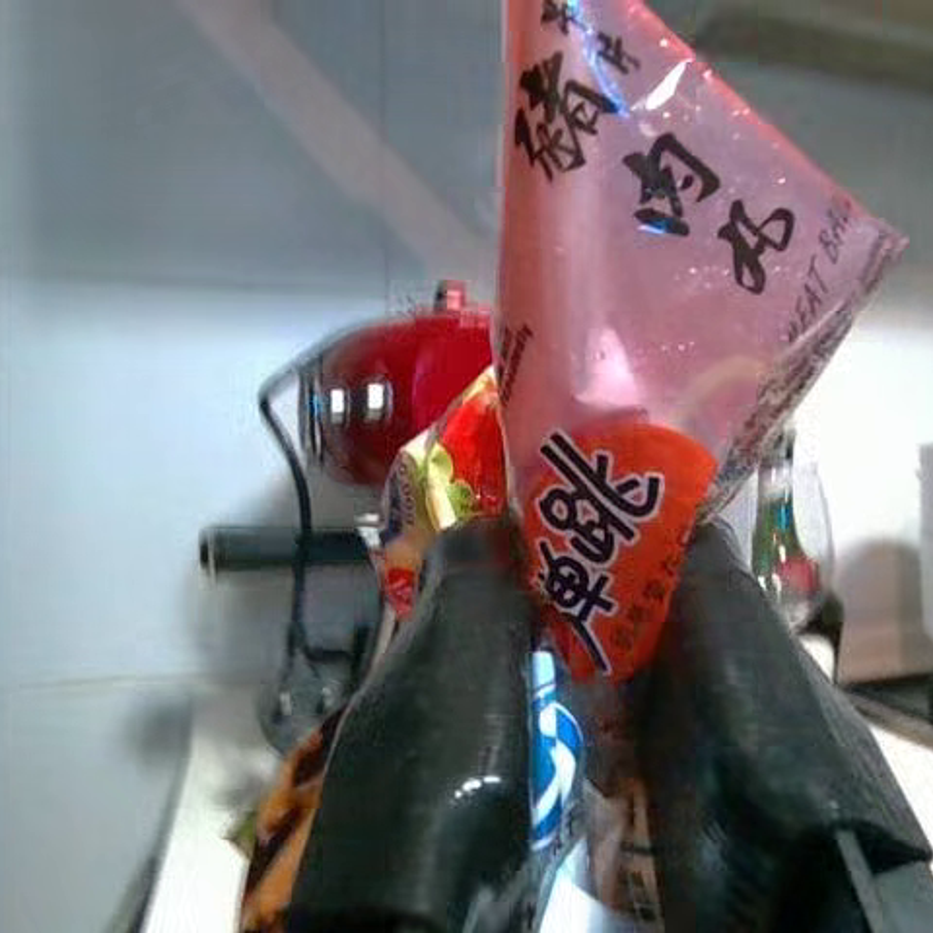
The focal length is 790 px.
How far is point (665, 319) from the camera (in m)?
0.064
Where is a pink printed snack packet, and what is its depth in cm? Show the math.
Position in the image: (689, 267)
Edges: (494, 334), (834, 346)
Size in the image = √((834 − 494)² + (346 − 334)²) = 340 px
Physical size ≈ 3.0 cm
Distance from the camera = focal length × physical size / size in the image = 790 × 3.0 / 340 = 7.0 cm
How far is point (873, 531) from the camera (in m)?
0.752
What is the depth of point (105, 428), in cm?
51.6
